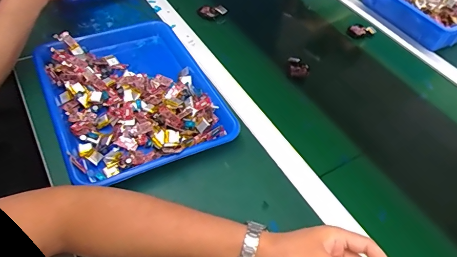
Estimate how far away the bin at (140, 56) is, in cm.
61.3
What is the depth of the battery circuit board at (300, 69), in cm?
70.8
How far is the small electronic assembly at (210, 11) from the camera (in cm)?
81.4
